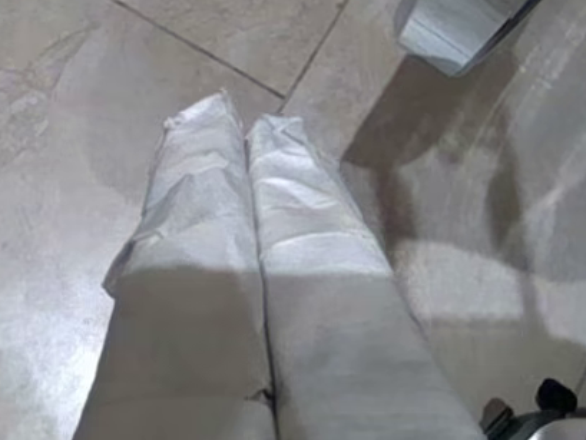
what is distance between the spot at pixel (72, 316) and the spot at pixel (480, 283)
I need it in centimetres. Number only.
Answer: 35.4
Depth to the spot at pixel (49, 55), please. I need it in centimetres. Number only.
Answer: 82.3
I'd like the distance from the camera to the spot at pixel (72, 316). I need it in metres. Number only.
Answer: 0.777
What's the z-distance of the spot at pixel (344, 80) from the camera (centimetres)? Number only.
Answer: 86.4
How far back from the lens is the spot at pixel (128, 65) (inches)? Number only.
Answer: 32.8
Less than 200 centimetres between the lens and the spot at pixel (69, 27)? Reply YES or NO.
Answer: YES
